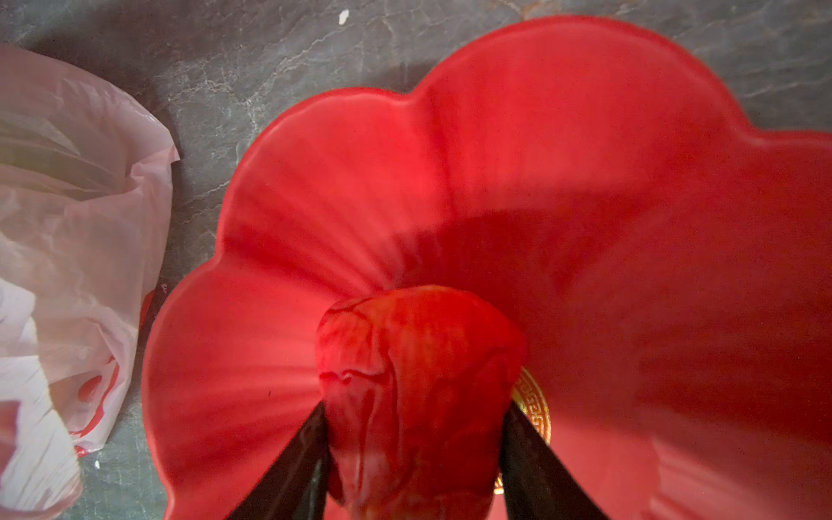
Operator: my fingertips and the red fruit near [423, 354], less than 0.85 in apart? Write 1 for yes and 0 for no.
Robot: 0
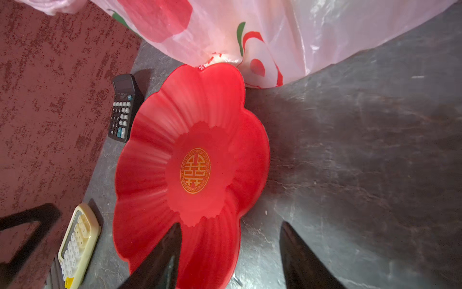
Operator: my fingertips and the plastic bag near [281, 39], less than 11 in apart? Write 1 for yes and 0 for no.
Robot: 1
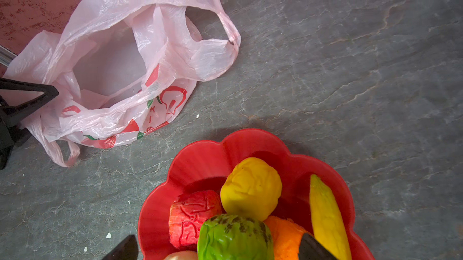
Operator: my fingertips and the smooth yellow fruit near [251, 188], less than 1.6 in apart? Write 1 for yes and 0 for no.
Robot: 0
